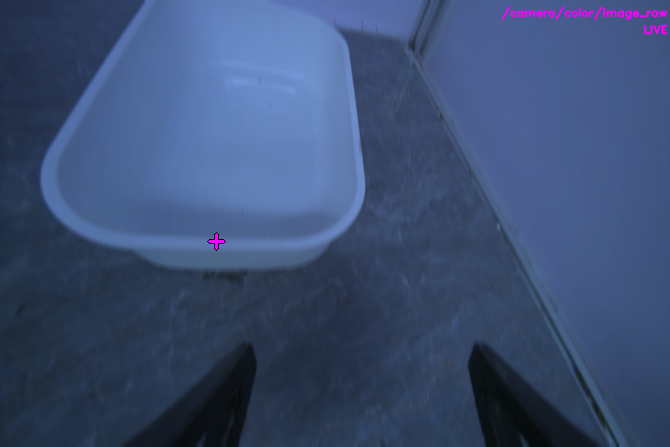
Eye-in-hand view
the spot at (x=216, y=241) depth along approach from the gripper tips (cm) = 4.4
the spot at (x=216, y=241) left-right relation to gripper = left
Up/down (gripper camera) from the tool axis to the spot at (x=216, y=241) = up
